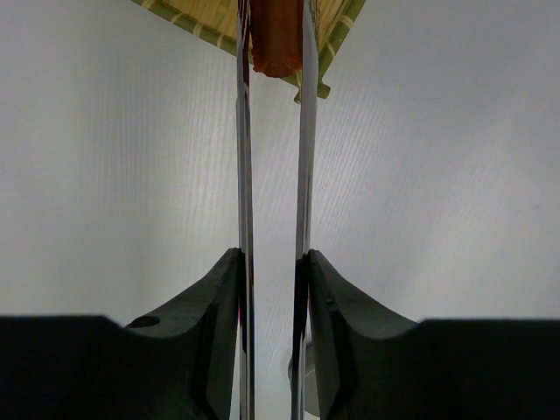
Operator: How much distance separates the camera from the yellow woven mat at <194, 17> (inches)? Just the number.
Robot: 8.6
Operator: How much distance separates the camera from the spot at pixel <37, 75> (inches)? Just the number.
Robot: 9.6
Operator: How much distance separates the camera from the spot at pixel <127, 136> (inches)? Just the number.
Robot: 10.3
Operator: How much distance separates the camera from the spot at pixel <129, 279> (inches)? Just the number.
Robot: 12.7
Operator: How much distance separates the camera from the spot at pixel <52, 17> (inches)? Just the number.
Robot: 8.9
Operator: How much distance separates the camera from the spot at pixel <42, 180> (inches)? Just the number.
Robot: 11.0
